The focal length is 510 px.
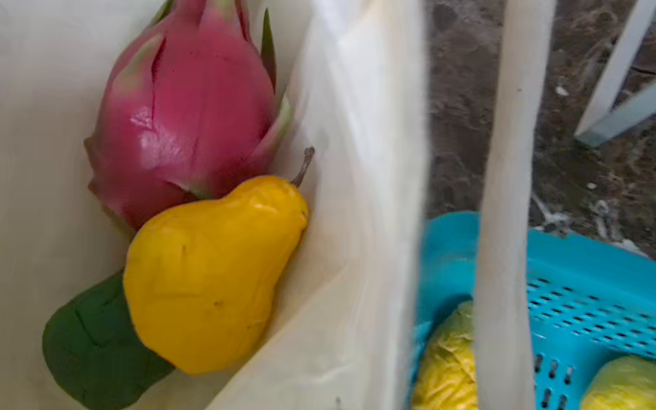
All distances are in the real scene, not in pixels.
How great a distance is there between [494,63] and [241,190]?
0.594 ft

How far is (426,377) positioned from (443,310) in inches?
1.38

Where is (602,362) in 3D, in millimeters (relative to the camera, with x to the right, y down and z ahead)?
(151, 80, 273)

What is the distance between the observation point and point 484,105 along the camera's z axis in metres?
0.303

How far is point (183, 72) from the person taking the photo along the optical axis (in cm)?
23.1

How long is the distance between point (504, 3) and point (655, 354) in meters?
0.206

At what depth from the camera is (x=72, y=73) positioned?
0.251 meters

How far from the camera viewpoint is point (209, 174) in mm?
236

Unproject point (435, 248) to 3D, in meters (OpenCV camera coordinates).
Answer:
(0.043, 0.015, 0.198)

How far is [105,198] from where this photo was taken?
24.8 centimetres

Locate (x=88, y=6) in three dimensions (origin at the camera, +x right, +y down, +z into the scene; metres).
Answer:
(-0.113, -0.090, 0.244)

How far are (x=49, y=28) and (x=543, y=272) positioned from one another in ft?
0.790

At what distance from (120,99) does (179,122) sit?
27 millimetres

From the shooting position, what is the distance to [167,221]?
214 mm

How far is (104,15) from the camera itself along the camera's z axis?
24.8 cm

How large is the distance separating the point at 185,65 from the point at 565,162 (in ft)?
0.725

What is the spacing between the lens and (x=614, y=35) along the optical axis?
29.6cm

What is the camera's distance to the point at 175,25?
23.5cm
